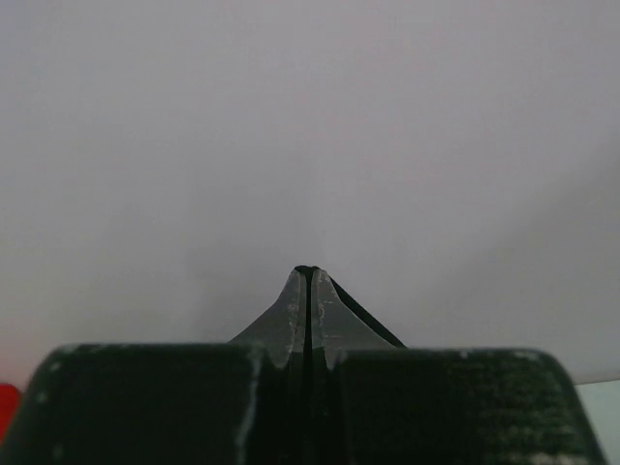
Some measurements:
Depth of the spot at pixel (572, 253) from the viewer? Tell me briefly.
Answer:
Close to 290 mm.
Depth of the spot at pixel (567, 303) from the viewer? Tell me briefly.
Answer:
Close to 335 mm.
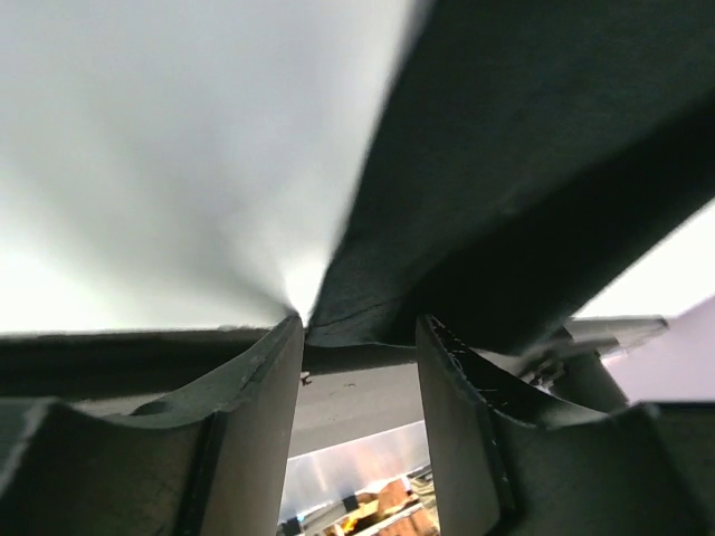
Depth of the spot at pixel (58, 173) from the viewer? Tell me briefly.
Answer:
Close to 74 mm.
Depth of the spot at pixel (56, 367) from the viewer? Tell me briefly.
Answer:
Close to 119 mm.
